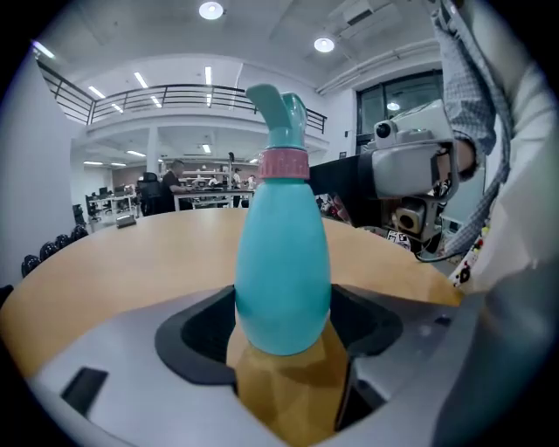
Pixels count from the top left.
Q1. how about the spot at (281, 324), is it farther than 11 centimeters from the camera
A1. No.

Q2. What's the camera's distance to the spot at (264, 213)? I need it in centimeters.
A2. 6.7 centimeters.

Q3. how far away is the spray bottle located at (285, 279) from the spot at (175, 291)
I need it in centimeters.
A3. 16.6 centimeters.

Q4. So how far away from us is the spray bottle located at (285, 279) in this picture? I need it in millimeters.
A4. 63 millimeters.

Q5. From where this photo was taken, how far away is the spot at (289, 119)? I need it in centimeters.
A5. 6.6 centimeters.

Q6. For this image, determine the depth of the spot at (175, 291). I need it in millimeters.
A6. 131 millimeters.

